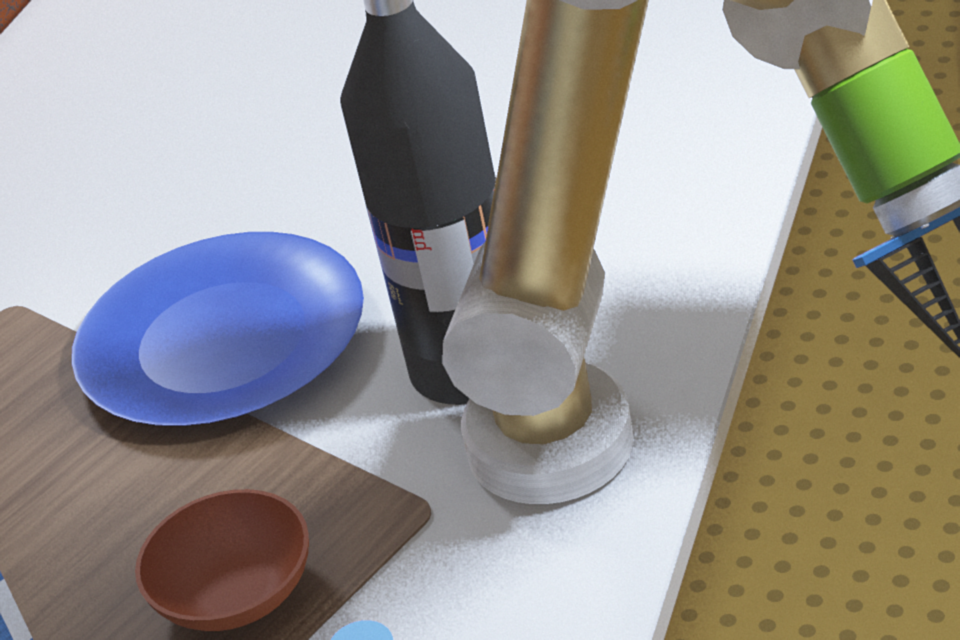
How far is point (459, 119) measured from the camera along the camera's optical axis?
3.827 ft

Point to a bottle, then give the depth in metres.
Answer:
(419, 176), 1.177 metres

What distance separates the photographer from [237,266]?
1.45 metres

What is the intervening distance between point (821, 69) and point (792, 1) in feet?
0.14

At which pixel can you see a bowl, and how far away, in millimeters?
[223, 559], 1212 millimeters

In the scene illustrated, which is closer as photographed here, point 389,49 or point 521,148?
point 521,148

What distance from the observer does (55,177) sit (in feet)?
5.29

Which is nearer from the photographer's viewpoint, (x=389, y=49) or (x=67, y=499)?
(x=389, y=49)

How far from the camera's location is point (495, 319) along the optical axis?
3.687 ft

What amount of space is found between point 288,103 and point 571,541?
24.02 inches

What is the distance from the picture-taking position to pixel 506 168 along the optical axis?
1079 millimetres

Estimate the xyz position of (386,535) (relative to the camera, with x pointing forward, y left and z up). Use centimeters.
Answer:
(121.0, 6.0, -13.9)

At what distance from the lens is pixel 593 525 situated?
1190mm

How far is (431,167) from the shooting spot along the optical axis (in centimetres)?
117.4

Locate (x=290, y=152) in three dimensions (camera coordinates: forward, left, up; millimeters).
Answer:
(1582, 160, 142)

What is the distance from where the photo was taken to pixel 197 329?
4.607 ft

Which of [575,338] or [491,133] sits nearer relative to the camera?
[575,338]

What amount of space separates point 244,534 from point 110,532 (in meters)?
0.10

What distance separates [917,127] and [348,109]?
34.8 cm
